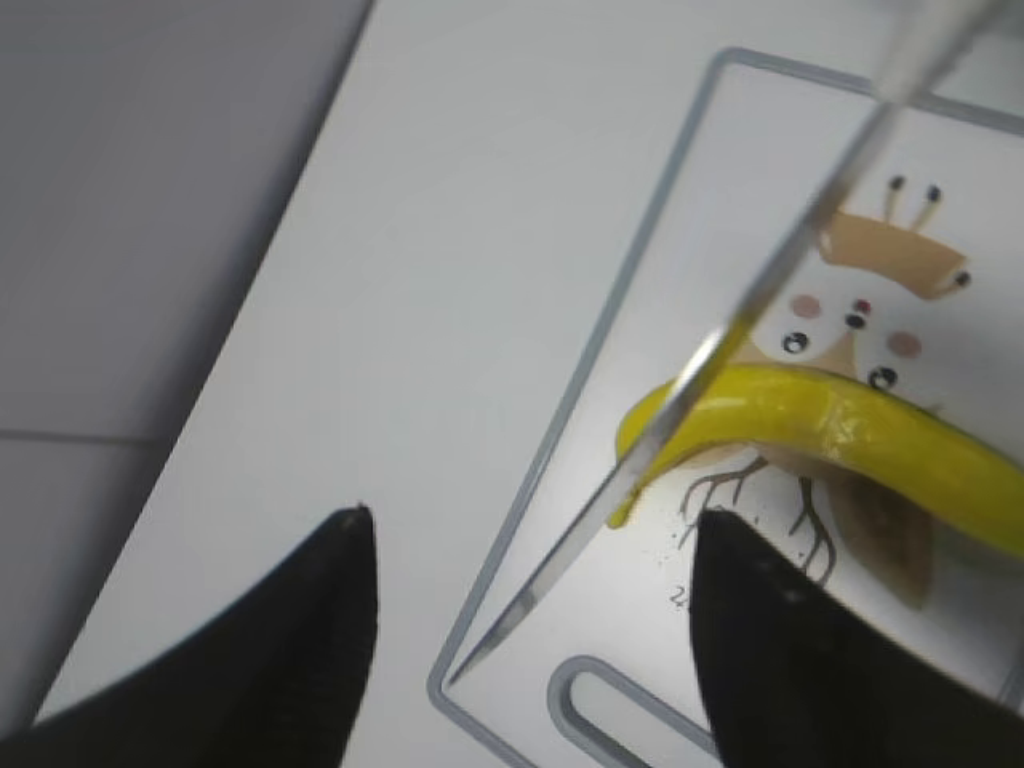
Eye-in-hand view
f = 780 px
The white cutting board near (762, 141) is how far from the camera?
roughly 37.9 cm
